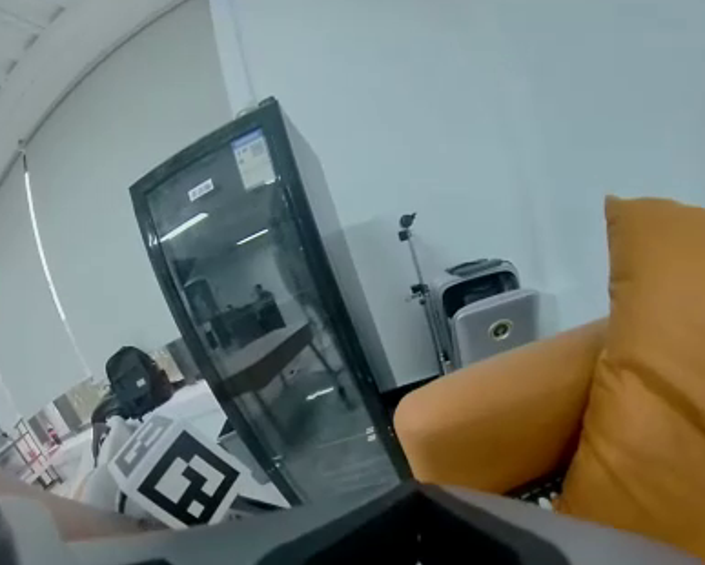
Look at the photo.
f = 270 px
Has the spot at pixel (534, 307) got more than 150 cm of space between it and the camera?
No.
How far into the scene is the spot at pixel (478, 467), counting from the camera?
24.2 cm.
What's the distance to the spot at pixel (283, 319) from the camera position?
60.1 cm.
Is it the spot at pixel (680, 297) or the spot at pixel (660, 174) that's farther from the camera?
The spot at pixel (660, 174).
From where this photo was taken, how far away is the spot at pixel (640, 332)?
15.4 cm.
